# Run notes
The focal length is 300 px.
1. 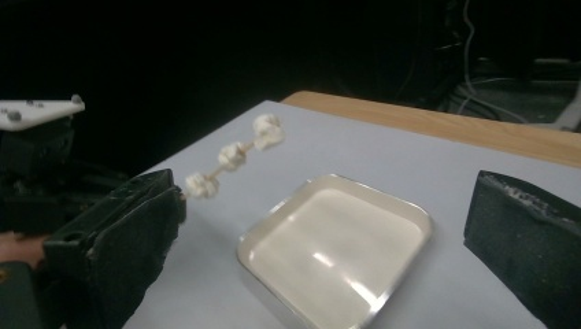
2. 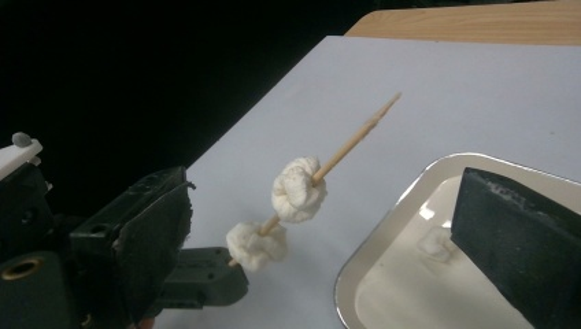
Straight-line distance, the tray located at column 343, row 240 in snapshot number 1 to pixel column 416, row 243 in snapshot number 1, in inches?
2.7 in.
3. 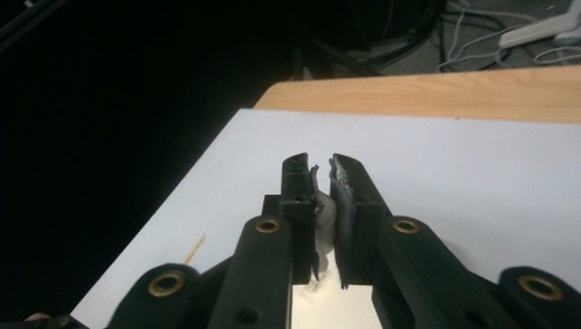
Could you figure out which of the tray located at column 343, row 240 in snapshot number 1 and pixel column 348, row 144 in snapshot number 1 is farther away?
Pixel column 348, row 144 in snapshot number 1.
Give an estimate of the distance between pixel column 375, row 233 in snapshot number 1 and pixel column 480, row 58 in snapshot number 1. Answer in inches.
69.6 in.
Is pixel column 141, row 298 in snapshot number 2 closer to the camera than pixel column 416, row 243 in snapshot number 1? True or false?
True.
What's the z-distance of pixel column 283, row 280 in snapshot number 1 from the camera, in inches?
10.9 in.
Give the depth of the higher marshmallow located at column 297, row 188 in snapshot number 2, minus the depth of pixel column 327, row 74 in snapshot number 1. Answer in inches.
-56.4 in.
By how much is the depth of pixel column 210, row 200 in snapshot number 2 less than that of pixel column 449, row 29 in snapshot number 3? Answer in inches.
43.7 in.
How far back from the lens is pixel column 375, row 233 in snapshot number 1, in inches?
11.5 in.
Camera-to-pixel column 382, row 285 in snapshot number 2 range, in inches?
8.0 in.
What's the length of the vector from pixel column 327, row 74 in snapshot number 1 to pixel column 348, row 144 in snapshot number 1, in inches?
46.6 in.
